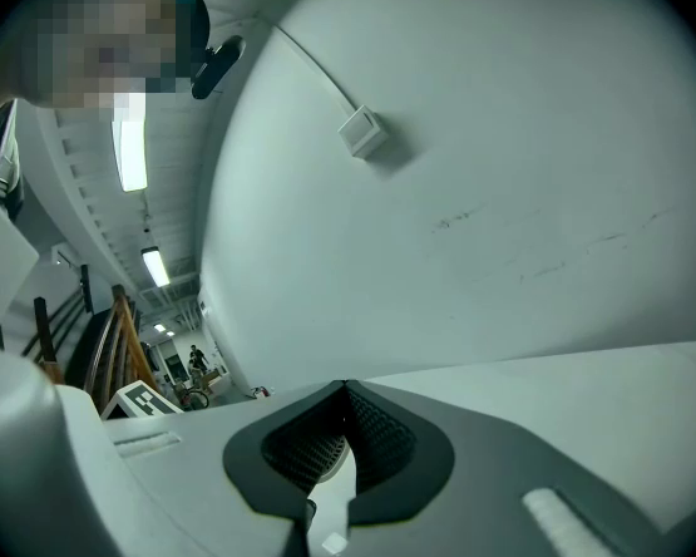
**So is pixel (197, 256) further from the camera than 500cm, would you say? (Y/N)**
N.

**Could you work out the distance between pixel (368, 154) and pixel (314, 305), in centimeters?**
It comes to 50.5cm.

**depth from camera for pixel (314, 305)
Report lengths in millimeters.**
It's roughly 680mm from the lens.

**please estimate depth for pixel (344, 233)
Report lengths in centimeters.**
Close to 49.7cm.

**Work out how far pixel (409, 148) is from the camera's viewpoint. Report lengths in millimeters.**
Depth: 331mm.

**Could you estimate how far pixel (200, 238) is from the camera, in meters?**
Around 1.963m.

